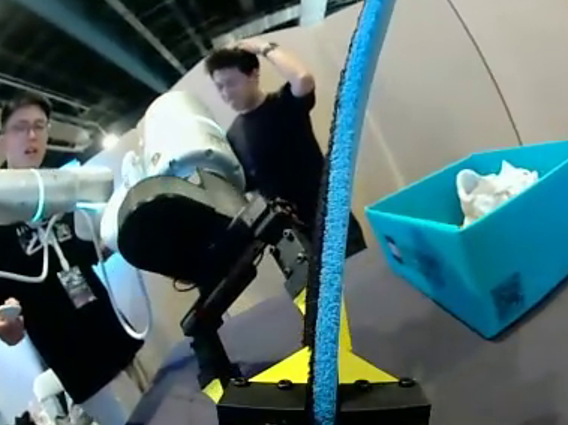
### From the spot at column 147, row 3, how far is the spot at column 370, row 213 in millimeters? Digits only.
5096

### From the spot at column 215, row 202, how far is the spot at column 243, row 397 in millimeters? Digits only.
159

### From the spot at column 213, row 172, how far is the spot at column 564, row 183 in millimeters? Digits only.
388

### Quick one: depth of the spot at column 564, row 183 in millimeters? Digits only.
262

### please estimate depth for the spot at column 248, row 356
Answer in millimeters. Digits only.
571

